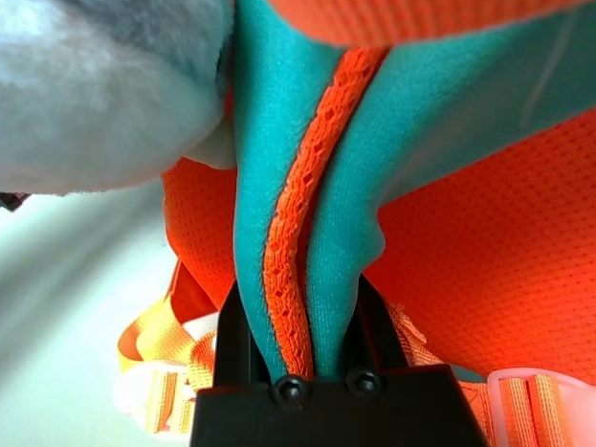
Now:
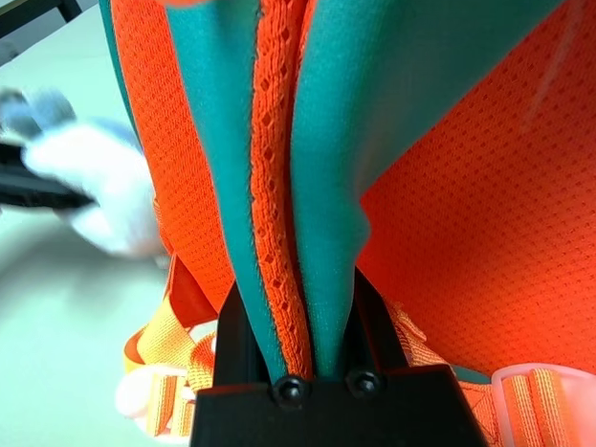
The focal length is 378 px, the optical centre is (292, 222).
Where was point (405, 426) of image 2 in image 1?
on the gripper
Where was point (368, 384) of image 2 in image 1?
on the gripper
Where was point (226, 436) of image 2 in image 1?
on the gripper
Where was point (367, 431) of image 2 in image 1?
on the gripper
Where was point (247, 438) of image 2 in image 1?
on the gripper
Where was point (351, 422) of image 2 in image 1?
on the gripper
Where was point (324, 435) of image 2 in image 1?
on the gripper
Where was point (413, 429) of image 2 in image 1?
on the gripper
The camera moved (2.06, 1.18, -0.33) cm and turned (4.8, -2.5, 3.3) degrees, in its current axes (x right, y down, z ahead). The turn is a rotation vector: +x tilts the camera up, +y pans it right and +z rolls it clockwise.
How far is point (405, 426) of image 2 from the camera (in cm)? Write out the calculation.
In image 1: it moves with the camera, so can't triangulate
Estimated depth ≈ 6.8 cm
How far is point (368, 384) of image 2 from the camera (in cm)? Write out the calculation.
In image 1: it moves with the camera, so can't triangulate
Estimated depth ≈ 7.5 cm
